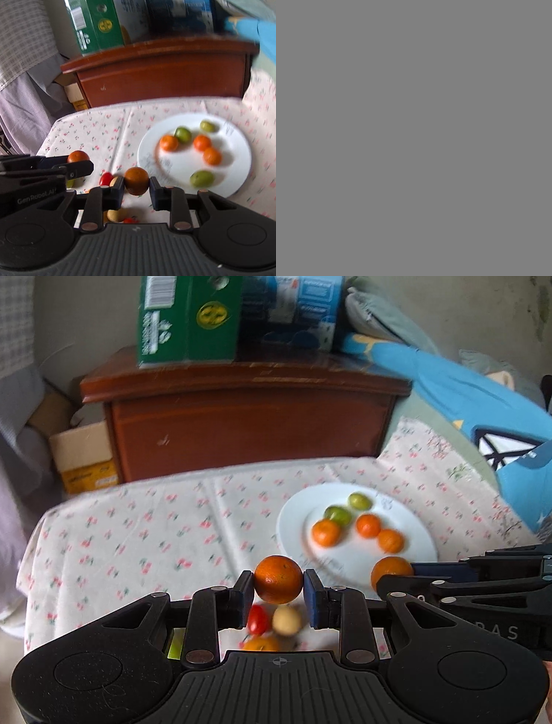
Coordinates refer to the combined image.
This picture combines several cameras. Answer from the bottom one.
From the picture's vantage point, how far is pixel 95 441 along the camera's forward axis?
0.397m

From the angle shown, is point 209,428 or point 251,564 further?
point 209,428

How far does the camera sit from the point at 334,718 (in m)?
0.039

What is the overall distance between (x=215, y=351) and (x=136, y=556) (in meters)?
0.246

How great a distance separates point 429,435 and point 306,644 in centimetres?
36.8

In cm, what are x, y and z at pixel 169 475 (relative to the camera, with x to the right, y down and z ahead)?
(-14.9, -3.5, 36.6)

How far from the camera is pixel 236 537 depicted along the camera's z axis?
0.311m

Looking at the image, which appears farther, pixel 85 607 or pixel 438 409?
pixel 438 409

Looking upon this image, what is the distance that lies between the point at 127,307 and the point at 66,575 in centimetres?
62.9

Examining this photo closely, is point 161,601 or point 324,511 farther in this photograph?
point 324,511

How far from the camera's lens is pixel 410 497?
42.0 centimetres

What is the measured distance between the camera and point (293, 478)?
16.40 inches

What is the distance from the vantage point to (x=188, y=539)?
0.301 metres

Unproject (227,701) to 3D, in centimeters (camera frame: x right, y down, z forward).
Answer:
(-1.0, 4.1, 4.5)

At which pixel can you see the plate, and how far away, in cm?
(420, 528), 33.9 cm

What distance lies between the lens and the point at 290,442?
16.35 inches

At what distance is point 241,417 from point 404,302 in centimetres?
80.8

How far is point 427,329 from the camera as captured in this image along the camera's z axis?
0.750 metres
